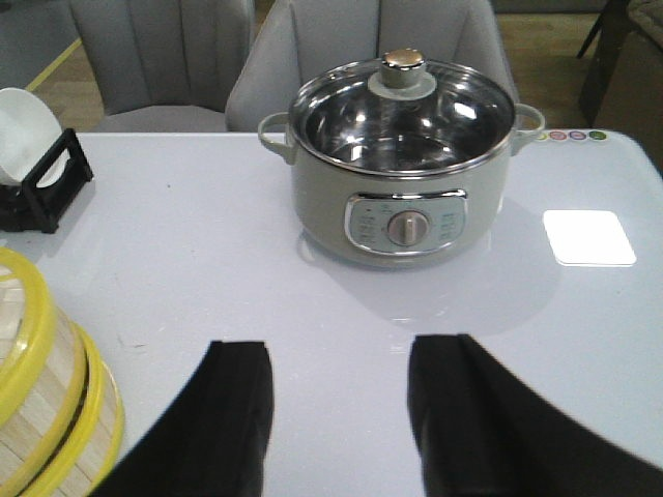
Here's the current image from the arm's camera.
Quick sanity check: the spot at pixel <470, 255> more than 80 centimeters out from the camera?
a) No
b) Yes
a)
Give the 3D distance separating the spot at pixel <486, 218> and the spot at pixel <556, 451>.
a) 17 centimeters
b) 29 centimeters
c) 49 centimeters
c)
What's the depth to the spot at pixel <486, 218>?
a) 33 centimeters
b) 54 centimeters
b)
